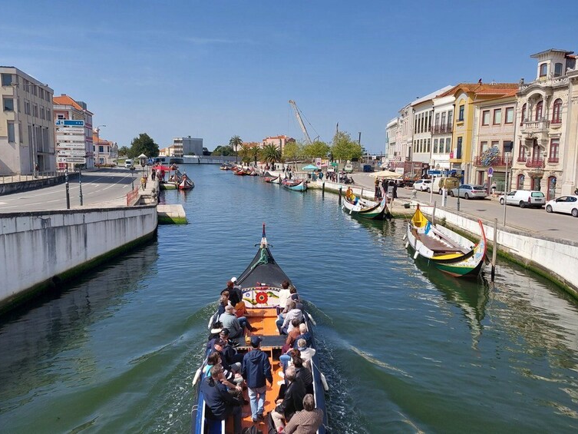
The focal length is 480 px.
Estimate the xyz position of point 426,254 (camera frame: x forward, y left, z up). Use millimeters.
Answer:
(25992, -7433, -2036)

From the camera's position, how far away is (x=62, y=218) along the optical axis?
20.5 m

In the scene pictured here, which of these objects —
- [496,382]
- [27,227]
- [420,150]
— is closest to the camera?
[496,382]

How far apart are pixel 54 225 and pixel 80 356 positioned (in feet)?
24.8

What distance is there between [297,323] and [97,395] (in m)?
5.39

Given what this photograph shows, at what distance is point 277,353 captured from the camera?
11649 mm

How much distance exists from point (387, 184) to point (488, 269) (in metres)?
28.6

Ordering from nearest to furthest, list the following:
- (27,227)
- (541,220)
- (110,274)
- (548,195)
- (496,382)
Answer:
(496,382) < (27,227) < (110,274) < (541,220) < (548,195)

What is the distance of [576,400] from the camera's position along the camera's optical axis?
1194cm

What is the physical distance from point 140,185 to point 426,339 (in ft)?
145

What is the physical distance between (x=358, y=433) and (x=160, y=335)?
8.06 m

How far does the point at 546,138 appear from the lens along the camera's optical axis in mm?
38808

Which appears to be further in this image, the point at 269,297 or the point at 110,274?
the point at 110,274

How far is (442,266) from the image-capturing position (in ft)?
80.0

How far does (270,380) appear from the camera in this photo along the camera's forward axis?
962 centimetres

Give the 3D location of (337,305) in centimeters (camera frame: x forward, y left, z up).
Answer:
(1924, -194, -353)

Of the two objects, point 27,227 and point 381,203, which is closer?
point 27,227

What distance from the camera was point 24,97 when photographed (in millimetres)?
56883

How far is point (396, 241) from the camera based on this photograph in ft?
112

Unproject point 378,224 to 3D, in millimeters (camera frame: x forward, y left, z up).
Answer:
(41944, -7838, -672)

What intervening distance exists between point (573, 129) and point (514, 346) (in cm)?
2736

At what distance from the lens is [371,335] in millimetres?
16179

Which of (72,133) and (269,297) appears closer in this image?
(269,297)
